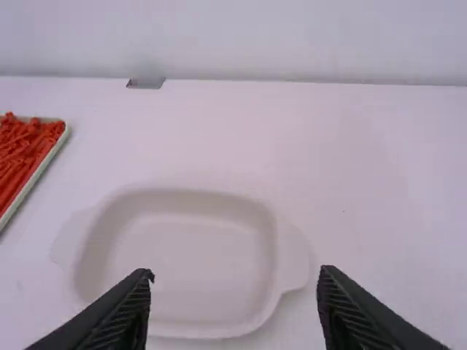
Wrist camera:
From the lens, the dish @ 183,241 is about 12.2 in away.
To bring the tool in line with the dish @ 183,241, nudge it left.
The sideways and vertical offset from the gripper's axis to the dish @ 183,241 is 2.2 in to the left and 4.9 in down.
